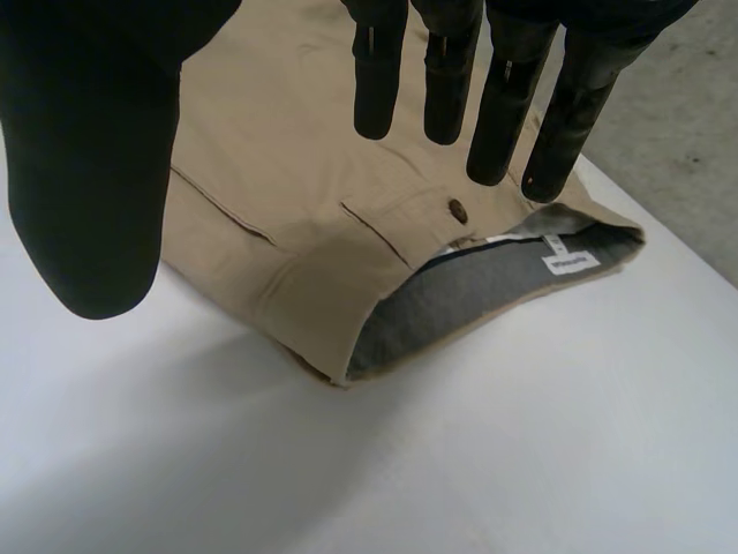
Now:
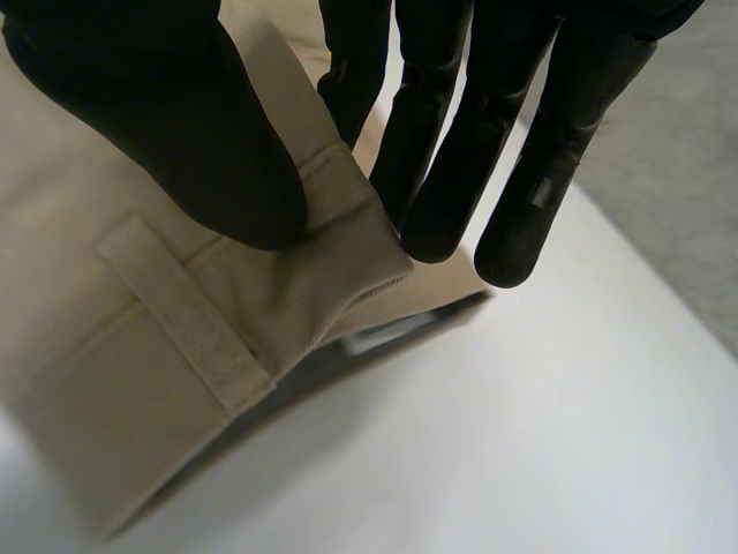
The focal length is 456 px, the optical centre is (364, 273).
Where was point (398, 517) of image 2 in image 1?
out of view
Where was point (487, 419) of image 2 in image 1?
[650, 534]
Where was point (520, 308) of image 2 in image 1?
[649, 381]
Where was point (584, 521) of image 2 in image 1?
out of view
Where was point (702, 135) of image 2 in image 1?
out of view
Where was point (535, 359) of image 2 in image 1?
[682, 445]
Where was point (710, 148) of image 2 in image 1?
out of view
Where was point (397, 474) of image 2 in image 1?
out of view
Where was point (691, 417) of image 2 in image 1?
out of view
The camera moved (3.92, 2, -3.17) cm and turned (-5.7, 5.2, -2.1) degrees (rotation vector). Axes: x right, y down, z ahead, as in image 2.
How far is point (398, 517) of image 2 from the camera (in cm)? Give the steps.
In image 1: out of view, so can't triangulate
Depth by eye ≈ 20.5 cm
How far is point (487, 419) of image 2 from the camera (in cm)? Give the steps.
In image 1: (650, 534)
Lens distortion: small
With the camera's turn undone = (650, 534) rotated by (5.7, -5.2, 2.1) degrees = (575, 475)
Shift in x = 575 - 487 = 88 px
Pixels from centre = 575 - 364 = 211 px
Depth = (focal length * move right - pixels from centre * move ahead) / shift = (456 * 3.92 - 211 * (-3.17)) / 88 = (1787.52 - (-668.87)) / 88 = 2456.39 / 88 = 27.9 cm
